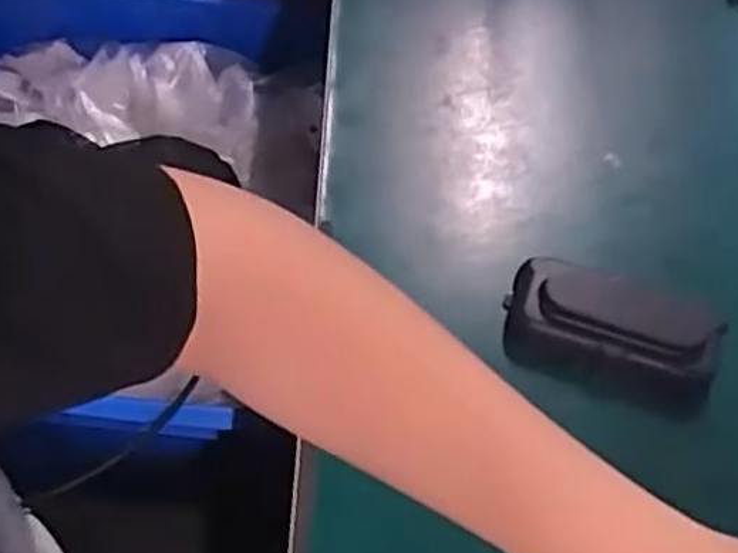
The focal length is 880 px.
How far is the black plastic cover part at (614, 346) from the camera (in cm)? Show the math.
Endpoints: (505, 299), (717, 370)
Actual size ≈ 11.7 cm
Size in pixels = √((717 - 505)² + (370 - 299)²) = 224 px
Depth = focal length · actual size / size in pixels = 880 · 11.7 / 224 = 46.0 cm
